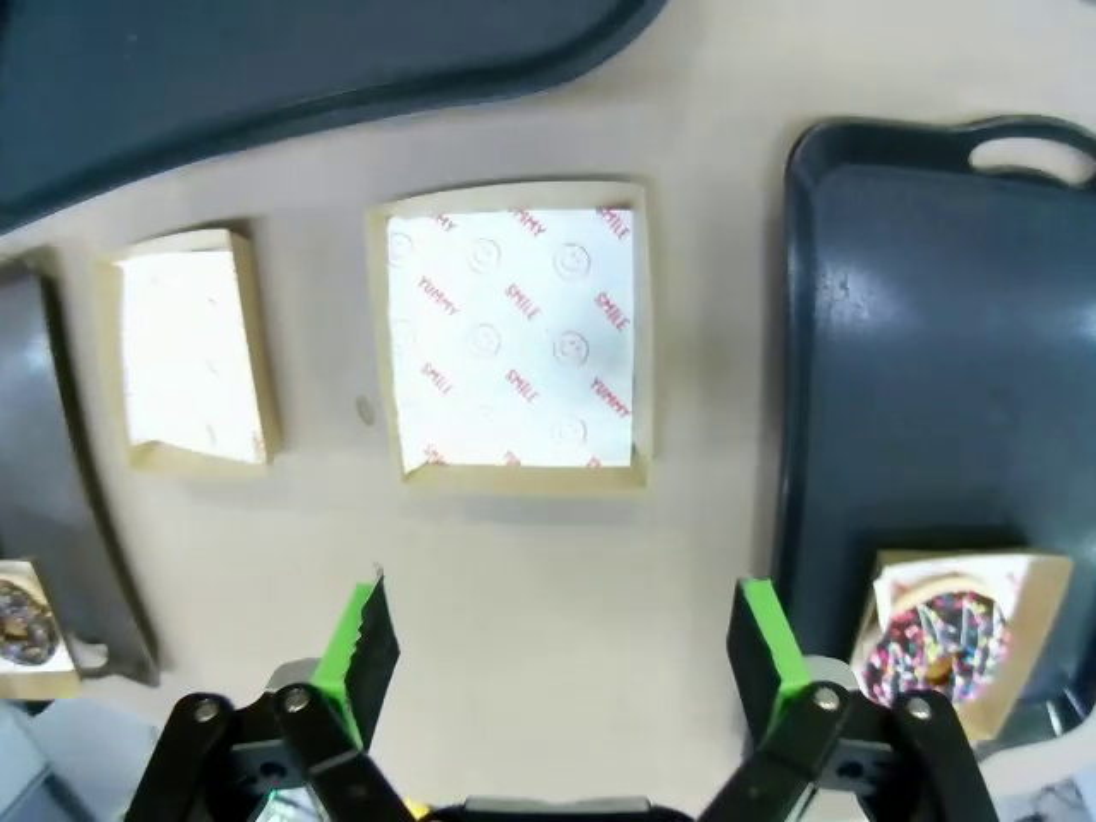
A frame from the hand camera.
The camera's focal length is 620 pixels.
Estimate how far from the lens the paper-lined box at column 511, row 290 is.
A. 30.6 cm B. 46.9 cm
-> A
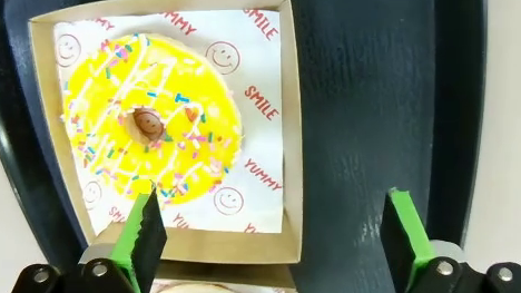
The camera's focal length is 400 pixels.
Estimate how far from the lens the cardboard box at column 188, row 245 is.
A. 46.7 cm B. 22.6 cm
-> B
